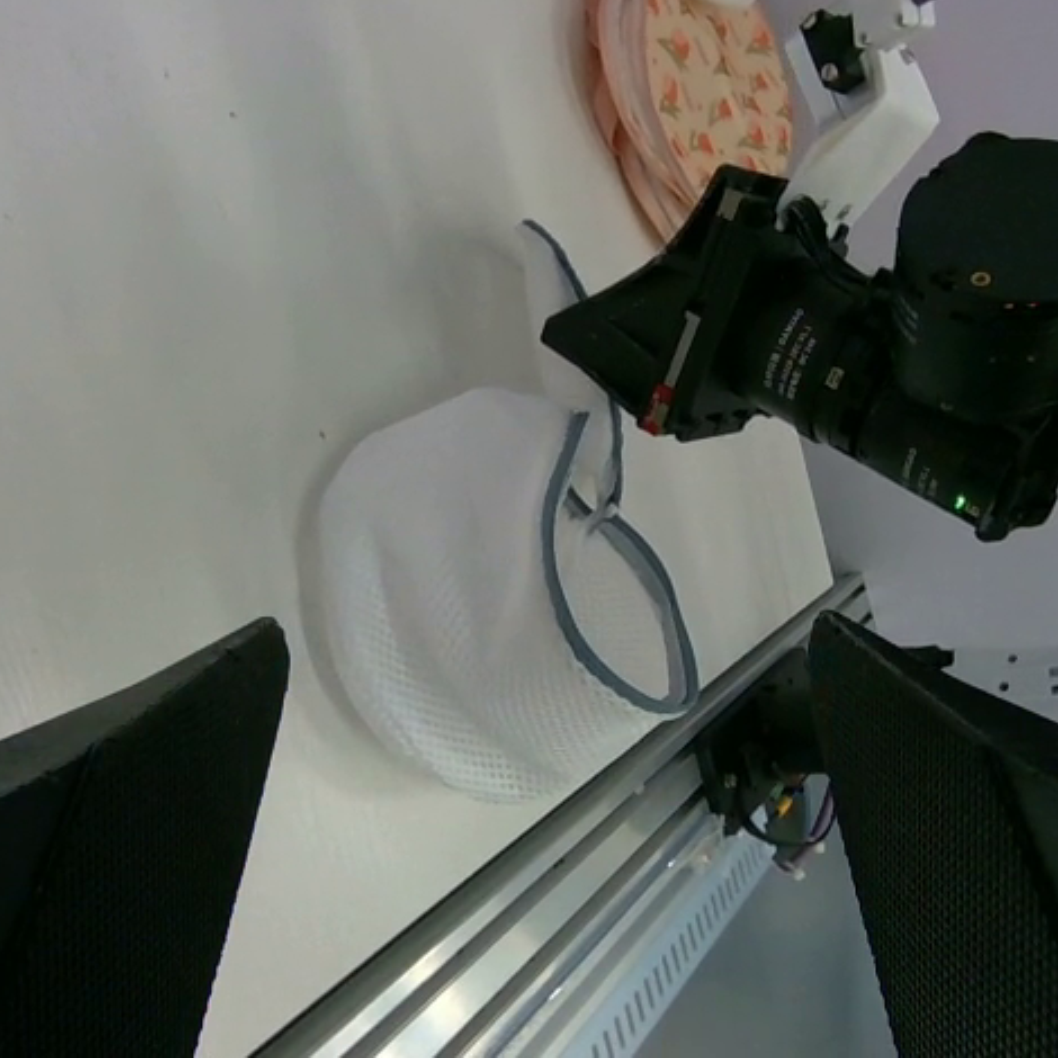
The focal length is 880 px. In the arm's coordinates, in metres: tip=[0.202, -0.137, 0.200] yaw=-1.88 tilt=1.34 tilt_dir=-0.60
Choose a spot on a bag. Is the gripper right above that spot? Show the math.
Bag: at (507, 635)
Where the gripper would land: (43, 712)
Error right in the picture ≈ 0.121 m
Error up in the picture ≈ 0.032 m
Picture right, in the arm's axes = (cos(yaw), sin(yaw)) = (cos(-1.88), sin(-1.88)) = (-0.304, -0.953)
Picture up, in the arm's axes = (-sin(yaw), cos(yaw)) = (0.953, -0.304)
Move = error right × picture right + error up × picture up = 0.121 × (-0.304, -0.953) + 0.032 × (0.953, -0.304) = (-0.006, -0.125) m
Goal = tip + move = (0.202, -0.137) + (-0.006, -0.125) = (0.196, -0.262) m
Distance to move = √((-0.006)² + (-0.125)²) = 0.125 m
Lined up (within 0.02 m)? 0.125 ≥ 0.02, so no
